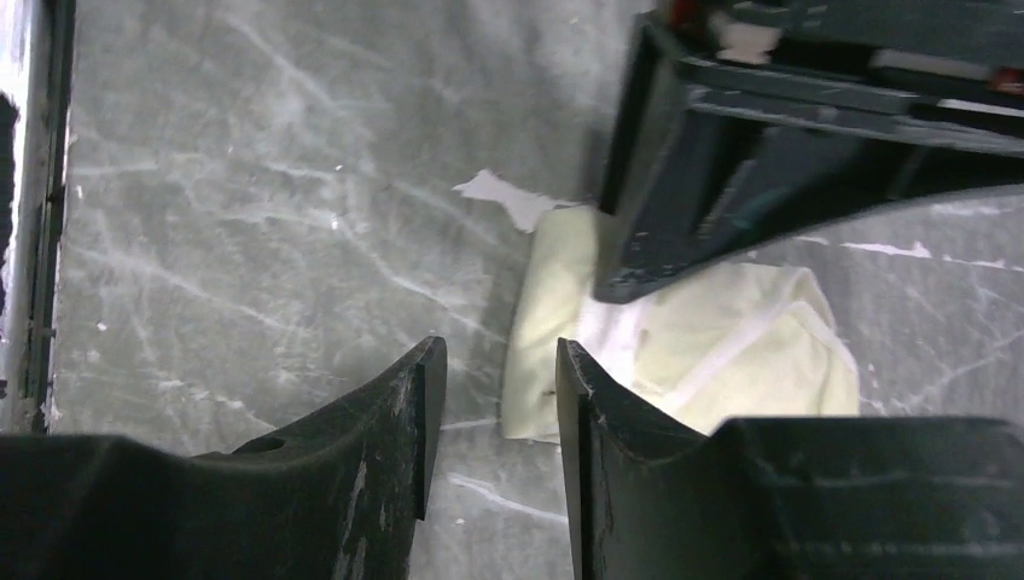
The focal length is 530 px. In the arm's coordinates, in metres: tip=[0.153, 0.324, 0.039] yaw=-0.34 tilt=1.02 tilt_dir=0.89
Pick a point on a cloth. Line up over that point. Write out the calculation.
Cloth: pixel (723, 347)
Going straight down, the gripper lands at: (460, 348)
Gap right in the picture ≈ 0.112 m
Gap up in the picture ≈ -0.002 m
Picture right, in the arm's axes = (cos(yaw), sin(yaw)) = (cos(-0.34), sin(-0.34)) = (0.943, -0.333)
Picture up, in the arm's axes = (-sin(yaw), cos(yaw)) = (0.333, 0.943)
Move = gap right × picture right + gap up × picture up = 0.112 × (0.943, -0.333) + (-0.002) × (0.333, 0.943) = (0.105, -0.039) m
New position = tip + move = (0.153, 0.324) + (0.105, -0.039) = (0.258, 0.285) m
Distance to move = √(0.105² + (-0.039)²) = 0.112 m
Already lined up (within 0.02 m)? 0.112 ≥ 0.02, so no
